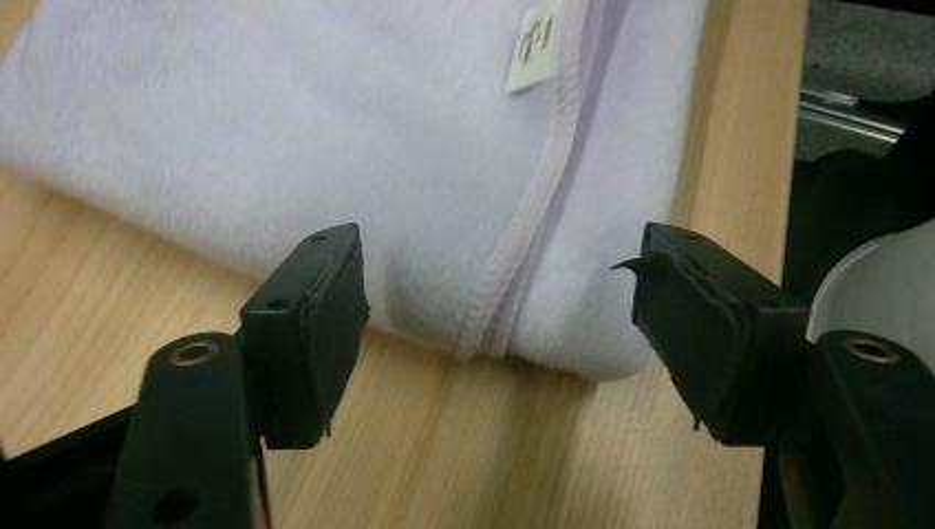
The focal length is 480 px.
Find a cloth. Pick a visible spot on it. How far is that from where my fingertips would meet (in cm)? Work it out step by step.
Where the fingertips would meet: pixel (511, 292), depth ≈ 11.2 cm
Cloth: pixel (364, 153), depth ≈ 11.3 cm
Ahead = object depth − fingertip depth = 11.3 − 11.2 = 0.1 cm
Right of the fingertips ≈ -3.5 cm
Down from the fingertips ≈ -3.3 cm
Total distance = √(ahead² + right² + down²) = √(0.1² + (-3.5)² + (-3.3)²) = 4.8 cm
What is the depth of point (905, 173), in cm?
23.8
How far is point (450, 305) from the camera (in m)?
0.10
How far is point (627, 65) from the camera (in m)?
0.13
